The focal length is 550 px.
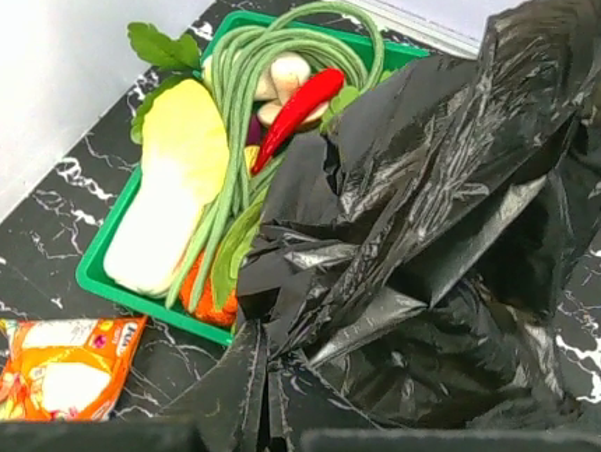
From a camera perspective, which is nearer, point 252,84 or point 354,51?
point 252,84

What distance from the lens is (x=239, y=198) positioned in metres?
0.539

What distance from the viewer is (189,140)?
51.7 centimetres

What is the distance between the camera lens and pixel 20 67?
1.811ft

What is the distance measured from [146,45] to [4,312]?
31.9 centimetres

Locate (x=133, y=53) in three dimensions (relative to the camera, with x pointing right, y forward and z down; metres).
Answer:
(-0.207, 0.678, -0.213)

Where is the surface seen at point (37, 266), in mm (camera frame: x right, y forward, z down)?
(-293, 589, 45)

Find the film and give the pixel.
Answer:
(454,200)

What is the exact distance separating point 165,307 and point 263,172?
17.3 cm

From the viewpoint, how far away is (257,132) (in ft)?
1.947

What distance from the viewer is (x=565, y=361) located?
1.643 feet

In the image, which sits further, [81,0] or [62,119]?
[62,119]

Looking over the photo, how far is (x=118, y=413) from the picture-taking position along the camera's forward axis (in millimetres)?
508

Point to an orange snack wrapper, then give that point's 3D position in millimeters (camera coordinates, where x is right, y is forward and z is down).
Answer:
[62, 367], at (-220, 484, 130)

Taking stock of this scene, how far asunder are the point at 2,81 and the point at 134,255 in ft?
0.742

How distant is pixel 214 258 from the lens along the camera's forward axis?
0.489m

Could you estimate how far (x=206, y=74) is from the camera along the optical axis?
0.588 meters

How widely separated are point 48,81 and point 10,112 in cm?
5.4

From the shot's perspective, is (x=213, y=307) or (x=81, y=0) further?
(x=81, y=0)
